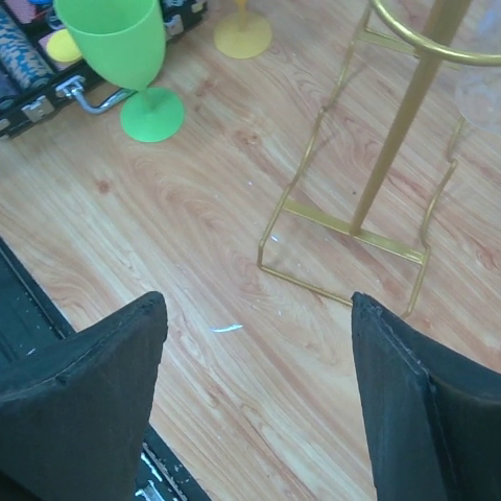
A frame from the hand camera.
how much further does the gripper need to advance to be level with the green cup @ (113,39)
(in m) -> 0.276 m
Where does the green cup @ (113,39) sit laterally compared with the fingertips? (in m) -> 0.124 m left
